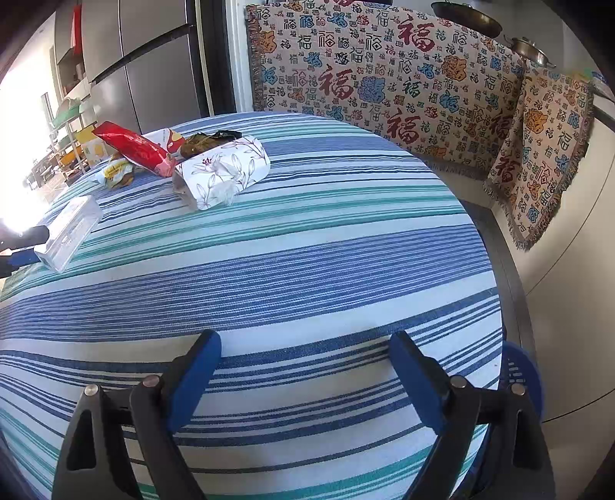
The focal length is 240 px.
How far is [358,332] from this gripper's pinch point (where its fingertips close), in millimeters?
30

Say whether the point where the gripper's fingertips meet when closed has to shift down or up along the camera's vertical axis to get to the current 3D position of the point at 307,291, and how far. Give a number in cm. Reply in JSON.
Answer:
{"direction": "up", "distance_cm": 2.1}

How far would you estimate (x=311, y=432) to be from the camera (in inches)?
3.46

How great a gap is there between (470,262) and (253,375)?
17.2 cm

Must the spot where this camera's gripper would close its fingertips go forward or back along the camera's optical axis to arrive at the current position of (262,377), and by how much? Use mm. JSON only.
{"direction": "back", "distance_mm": 24}

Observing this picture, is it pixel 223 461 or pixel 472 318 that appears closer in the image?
pixel 223 461

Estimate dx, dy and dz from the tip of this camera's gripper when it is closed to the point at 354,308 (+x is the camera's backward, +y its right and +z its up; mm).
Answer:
(-1, 28, 12)

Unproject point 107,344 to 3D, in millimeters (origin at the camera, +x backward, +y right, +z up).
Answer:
(-108, -128, -51)

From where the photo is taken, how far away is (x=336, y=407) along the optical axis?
0.10 meters

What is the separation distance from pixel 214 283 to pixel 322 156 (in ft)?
0.63

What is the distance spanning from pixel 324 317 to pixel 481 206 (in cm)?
106.7

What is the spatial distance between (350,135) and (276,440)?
352 mm

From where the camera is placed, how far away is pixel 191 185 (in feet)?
0.51

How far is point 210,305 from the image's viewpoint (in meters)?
0.13

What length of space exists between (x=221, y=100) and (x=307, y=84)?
0.32 m

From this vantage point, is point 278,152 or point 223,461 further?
point 278,152

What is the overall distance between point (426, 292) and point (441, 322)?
22 mm

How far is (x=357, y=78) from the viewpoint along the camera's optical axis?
565mm

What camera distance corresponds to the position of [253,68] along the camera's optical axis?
0.60m

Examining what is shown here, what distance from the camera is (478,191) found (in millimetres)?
750

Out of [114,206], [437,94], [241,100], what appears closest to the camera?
[114,206]

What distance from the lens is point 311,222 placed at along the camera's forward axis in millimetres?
176

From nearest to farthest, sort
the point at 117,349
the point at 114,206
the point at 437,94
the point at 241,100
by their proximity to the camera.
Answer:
the point at 117,349
the point at 114,206
the point at 437,94
the point at 241,100

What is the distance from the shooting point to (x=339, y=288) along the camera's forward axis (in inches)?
5.46

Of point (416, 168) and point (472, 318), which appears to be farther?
point (416, 168)

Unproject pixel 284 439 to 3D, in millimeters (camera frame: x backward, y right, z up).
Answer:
(-85, -8, -79)

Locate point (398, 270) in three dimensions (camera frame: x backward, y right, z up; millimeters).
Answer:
(-147, 63, -4)
